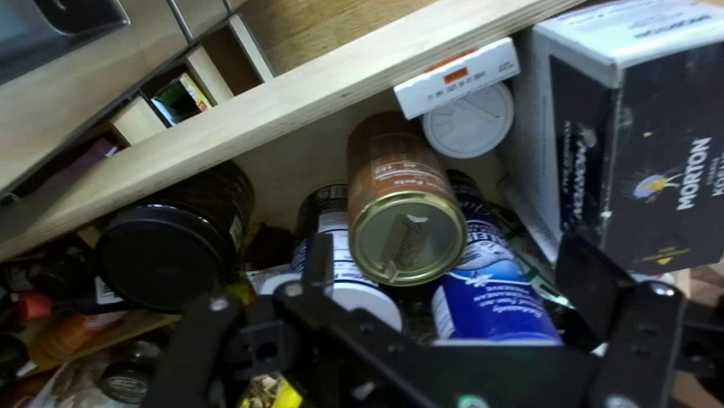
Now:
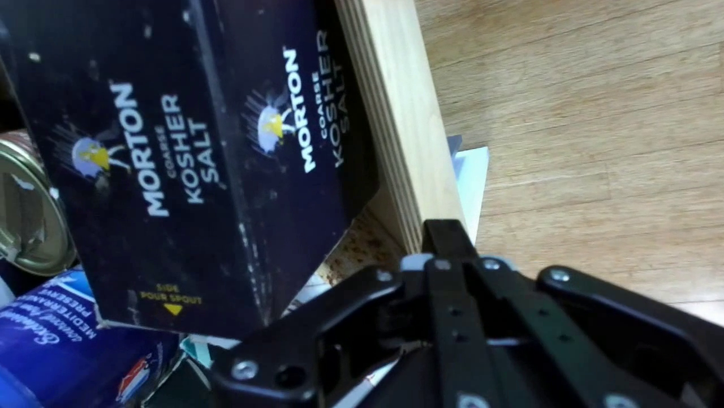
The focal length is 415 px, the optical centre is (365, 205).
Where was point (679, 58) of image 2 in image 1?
out of view
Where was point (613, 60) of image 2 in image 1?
out of view
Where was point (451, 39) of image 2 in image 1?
out of view
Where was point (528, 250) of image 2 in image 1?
hidden
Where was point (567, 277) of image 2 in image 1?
on the gripper
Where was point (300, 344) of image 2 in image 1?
on the gripper
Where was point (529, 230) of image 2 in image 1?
hidden
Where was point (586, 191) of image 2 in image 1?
hidden
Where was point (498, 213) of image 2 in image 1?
hidden
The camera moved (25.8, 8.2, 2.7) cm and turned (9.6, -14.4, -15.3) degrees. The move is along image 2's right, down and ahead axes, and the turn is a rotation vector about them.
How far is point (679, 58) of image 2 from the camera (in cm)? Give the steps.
Match in image 1: out of view, so can't triangulate
Depth by eye ≈ 115.4 cm
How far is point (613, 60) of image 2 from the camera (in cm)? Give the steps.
Match in image 1: out of view, so can't triangulate
Depth by eye ≈ 120.7 cm
